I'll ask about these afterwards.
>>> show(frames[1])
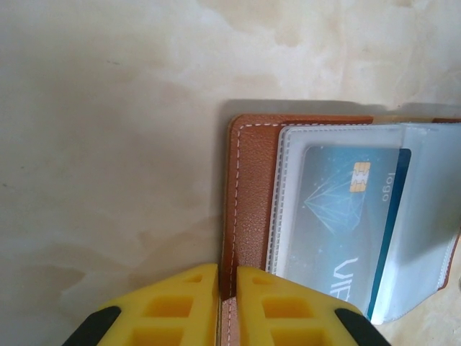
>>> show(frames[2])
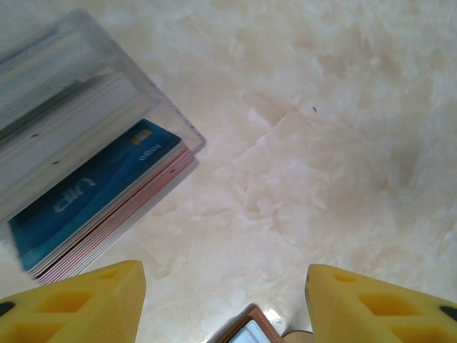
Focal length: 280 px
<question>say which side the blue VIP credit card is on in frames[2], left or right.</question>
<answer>Left</answer>
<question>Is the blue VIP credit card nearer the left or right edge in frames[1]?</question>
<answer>Right</answer>
